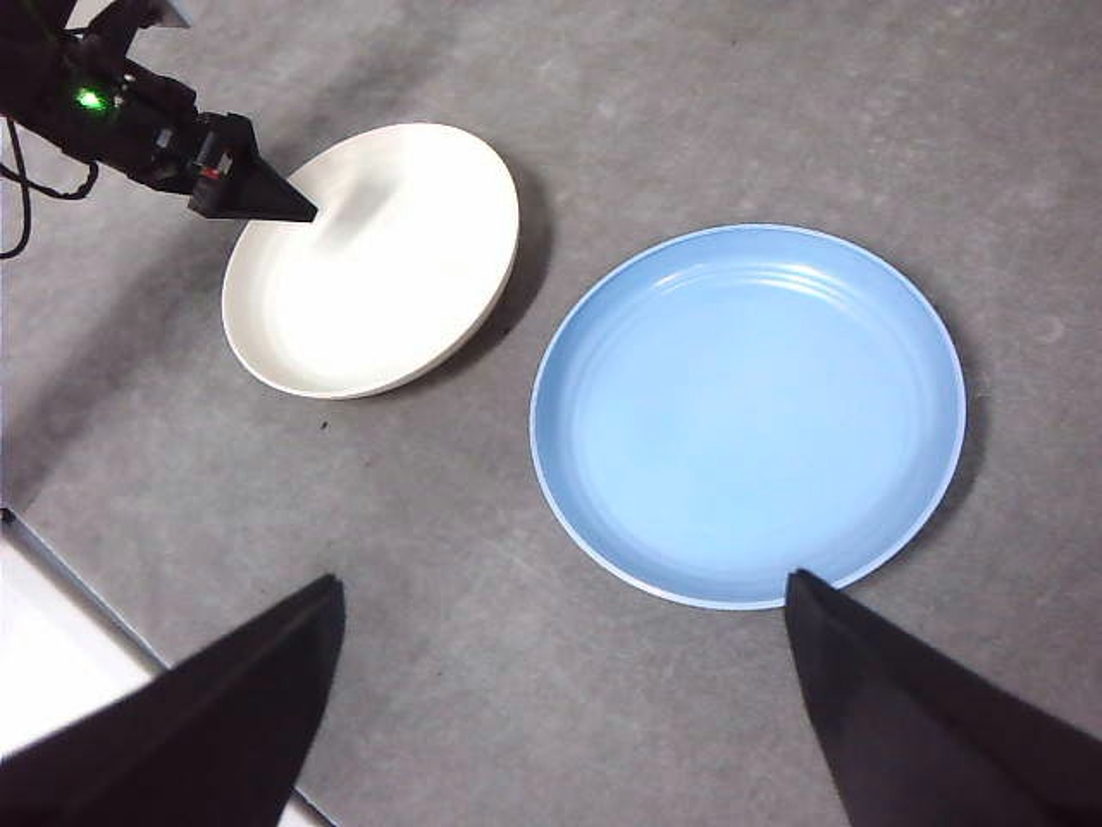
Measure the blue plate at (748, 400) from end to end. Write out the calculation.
True span ~ 19.8 cm
Opposite edges: (531, 416), (965, 416)
Span in pixels = 965 - 531 = 434 px
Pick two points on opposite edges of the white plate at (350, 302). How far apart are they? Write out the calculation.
True span ~ 19.6 cm
Opposite edges: (259, 377), (489, 147)
Span in pixels = sqrt((489 - 259)**2 + (377 - 147)**2) = 325 px
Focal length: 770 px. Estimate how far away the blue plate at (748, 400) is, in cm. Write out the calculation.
Depth = focal length * true span / span in pixels = 770 * 19.8 / 434 = 35.1 cm
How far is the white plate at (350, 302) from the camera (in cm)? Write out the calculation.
Depth = focal length * true span / span in pixels = 770 * 19.6 / 325 = 46.4 cm
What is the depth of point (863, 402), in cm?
36.8
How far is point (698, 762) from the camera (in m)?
0.33
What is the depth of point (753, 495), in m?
0.36
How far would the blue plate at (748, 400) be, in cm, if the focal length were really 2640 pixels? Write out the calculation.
Depth = focal length * true span / span in pixels = 2640 * 19.8 / 434 = 120.4 cm
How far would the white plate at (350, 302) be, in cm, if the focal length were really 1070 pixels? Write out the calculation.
Depth = focal length * true span / span in pixels = 1070 * 19.6 / 325 = 64.5 cm
